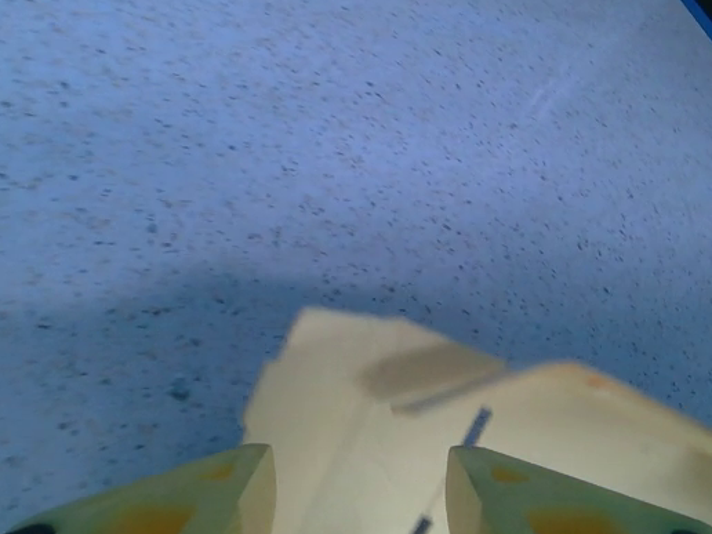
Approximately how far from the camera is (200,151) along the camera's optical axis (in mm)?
259

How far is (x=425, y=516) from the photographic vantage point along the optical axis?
0.198m

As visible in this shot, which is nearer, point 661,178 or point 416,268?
point 416,268

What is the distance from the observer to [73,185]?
0.737 feet

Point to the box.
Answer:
(353, 393)

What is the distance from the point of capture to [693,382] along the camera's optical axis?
1.041 feet

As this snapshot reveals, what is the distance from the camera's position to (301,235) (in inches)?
10.15

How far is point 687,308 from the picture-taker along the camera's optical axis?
35.1 centimetres

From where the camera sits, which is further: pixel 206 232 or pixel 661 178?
pixel 661 178

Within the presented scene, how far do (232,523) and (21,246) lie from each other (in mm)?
183

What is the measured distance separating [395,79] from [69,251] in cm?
22.6

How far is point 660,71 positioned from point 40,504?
591 millimetres

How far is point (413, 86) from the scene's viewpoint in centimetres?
35.0

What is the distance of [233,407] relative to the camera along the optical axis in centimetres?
20.6

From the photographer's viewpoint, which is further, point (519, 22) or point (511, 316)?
point (519, 22)

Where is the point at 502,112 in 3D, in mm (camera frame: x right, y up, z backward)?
(103, 108, -377)

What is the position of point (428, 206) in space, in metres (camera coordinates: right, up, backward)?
(0.040, 0.034, -0.302)

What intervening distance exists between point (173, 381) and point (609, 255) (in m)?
0.278
